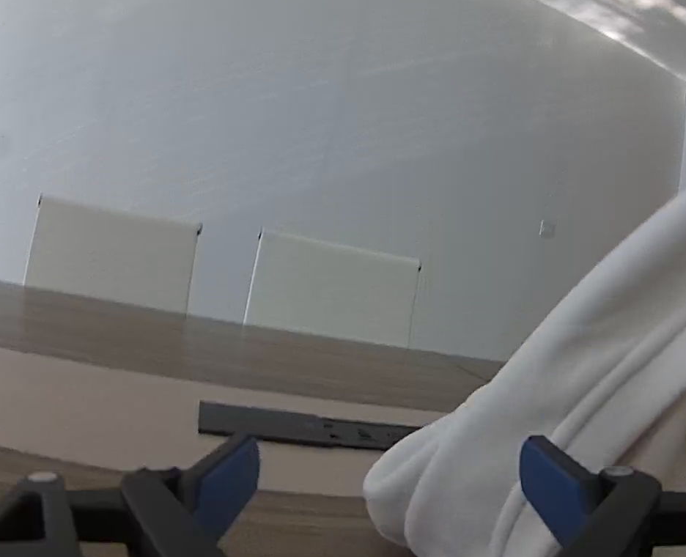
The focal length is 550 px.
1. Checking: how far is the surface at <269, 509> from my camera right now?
0.34 m
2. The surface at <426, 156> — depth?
2.64 m
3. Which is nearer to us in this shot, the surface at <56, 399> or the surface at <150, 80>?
The surface at <56, 399>
